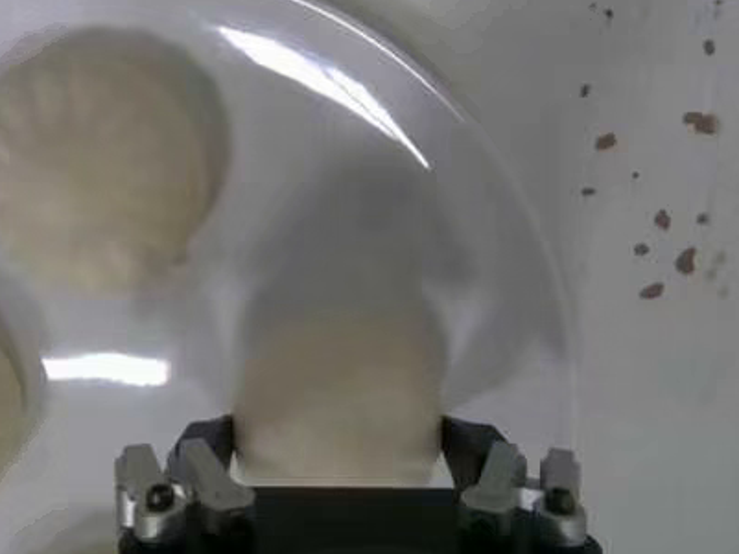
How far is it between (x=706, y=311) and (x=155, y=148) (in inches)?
9.05

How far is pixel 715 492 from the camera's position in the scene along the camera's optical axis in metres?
0.273

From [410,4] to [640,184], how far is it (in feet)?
0.385

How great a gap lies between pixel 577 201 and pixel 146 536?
0.659 feet

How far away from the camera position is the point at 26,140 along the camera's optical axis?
0.589 ft

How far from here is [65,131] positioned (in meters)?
0.182

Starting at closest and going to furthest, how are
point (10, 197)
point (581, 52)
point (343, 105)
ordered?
point (10, 197)
point (343, 105)
point (581, 52)

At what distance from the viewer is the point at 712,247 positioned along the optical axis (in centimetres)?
26.3

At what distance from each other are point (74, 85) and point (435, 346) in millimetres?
160

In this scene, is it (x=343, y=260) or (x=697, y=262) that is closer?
(x=343, y=260)

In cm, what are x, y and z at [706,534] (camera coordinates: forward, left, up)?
(27.4, -14.6, -11.2)

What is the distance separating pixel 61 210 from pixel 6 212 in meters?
0.019

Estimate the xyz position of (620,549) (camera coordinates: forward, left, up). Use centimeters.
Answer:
(26.9, -10.8, -11.8)

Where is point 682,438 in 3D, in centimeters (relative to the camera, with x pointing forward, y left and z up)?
(26.9, -13.3, -6.9)

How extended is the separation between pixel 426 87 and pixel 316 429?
0.129 metres

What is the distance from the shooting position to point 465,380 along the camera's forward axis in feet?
0.795

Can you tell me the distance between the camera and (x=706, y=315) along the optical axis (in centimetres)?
26.5

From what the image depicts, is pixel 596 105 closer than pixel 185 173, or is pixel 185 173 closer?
pixel 185 173

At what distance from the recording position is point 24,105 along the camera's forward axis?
0.591 feet

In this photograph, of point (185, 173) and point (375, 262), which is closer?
point (185, 173)

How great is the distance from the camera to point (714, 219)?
0.262 meters

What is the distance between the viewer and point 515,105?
0.245 m

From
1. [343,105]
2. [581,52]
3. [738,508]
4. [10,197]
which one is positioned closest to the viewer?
[10,197]
